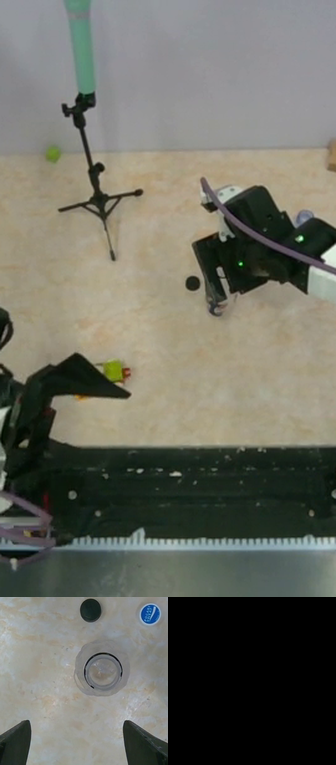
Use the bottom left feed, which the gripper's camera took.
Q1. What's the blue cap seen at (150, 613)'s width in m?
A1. 0.026 metres

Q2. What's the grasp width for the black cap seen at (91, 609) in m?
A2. 0.029 metres

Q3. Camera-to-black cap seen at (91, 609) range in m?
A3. 0.269 metres

